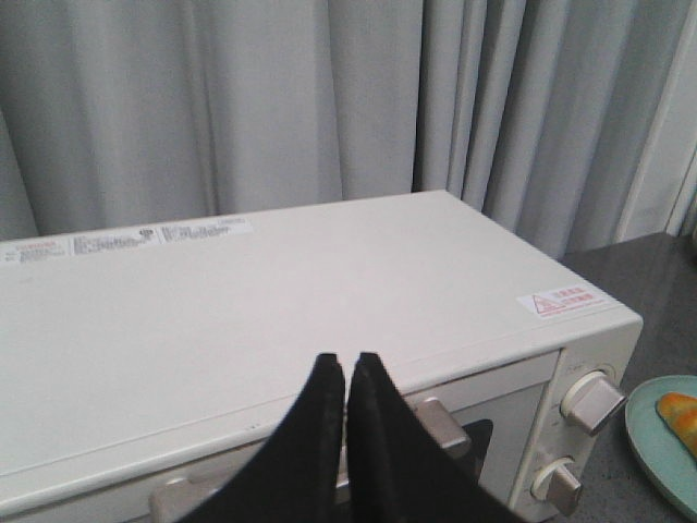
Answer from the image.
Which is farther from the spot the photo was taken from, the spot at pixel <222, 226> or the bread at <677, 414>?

the bread at <677, 414>

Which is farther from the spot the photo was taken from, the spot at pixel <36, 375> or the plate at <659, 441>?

the plate at <659, 441>

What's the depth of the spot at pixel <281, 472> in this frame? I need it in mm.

70 millimeters

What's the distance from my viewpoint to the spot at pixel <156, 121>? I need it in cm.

45.0 centimeters

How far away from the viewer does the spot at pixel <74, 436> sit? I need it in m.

0.209 meters

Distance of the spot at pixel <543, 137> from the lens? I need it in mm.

696 millimeters

